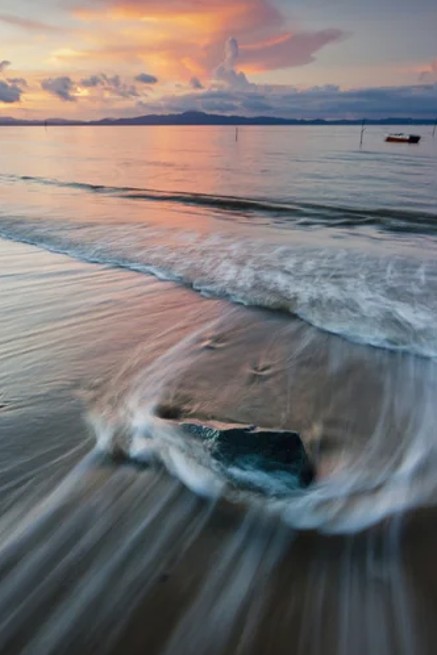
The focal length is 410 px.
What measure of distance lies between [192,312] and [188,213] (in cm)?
1000

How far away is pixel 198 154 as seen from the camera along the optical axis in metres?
48.3

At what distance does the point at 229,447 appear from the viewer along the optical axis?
3.02 m

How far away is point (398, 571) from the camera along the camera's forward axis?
7.72ft

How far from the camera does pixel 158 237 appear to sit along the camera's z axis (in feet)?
36.8

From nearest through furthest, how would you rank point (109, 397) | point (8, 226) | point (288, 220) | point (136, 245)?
point (109, 397) < point (136, 245) < point (8, 226) < point (288, 220)

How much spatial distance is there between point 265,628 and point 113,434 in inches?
73.3

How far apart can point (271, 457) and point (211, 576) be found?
0.86 m

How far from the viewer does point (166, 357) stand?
4.78 meters

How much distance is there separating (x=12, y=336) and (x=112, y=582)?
369cm

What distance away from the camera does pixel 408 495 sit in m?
2.90

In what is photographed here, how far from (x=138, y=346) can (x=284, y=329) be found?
197 centimetres

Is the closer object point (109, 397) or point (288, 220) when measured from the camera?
point (109, 397)

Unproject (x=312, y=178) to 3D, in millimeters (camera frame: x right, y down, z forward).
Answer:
(5971, -9498, 25997)

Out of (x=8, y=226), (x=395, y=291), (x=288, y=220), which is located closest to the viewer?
(x=395, y=291)

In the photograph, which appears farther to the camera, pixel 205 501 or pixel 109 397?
pixel 109 397

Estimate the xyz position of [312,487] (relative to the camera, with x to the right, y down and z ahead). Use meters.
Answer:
(0.65, 1.10, 2.90)

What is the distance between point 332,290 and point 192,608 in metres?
5.77

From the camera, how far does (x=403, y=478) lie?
10.0ft

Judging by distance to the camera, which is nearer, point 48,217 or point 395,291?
point 395,291

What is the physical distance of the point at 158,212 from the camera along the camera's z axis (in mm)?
15375

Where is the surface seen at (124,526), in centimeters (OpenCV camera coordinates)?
(-59, 124, 263)

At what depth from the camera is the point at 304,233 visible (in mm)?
12244
